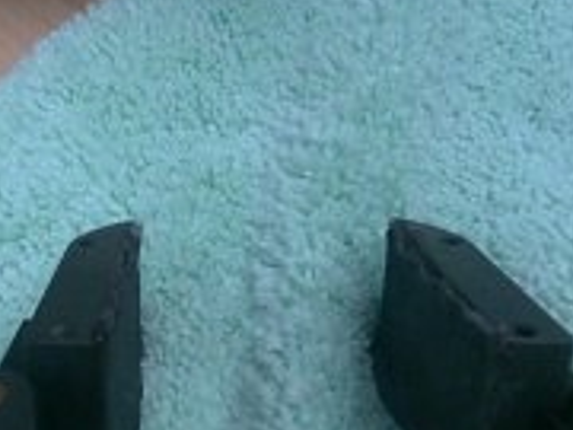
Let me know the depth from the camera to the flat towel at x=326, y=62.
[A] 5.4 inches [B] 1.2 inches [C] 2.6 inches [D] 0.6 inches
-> [A]
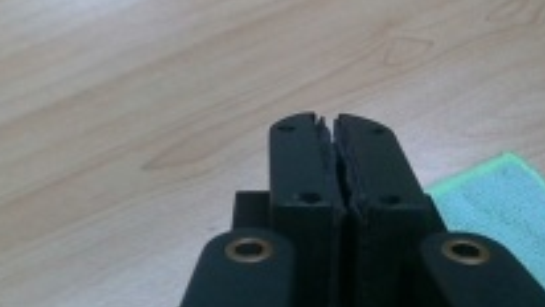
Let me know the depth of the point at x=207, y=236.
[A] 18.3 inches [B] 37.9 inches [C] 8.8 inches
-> [C]
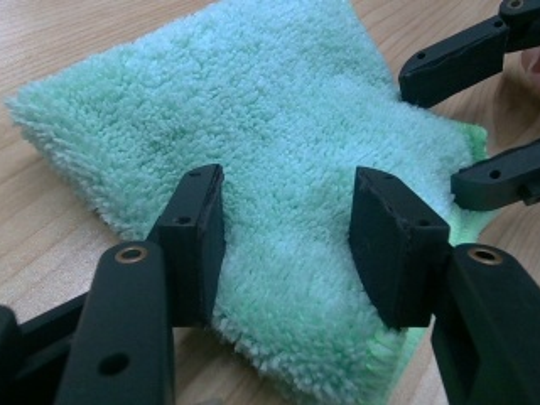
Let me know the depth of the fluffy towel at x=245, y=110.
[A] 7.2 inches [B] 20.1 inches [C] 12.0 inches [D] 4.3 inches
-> [D]
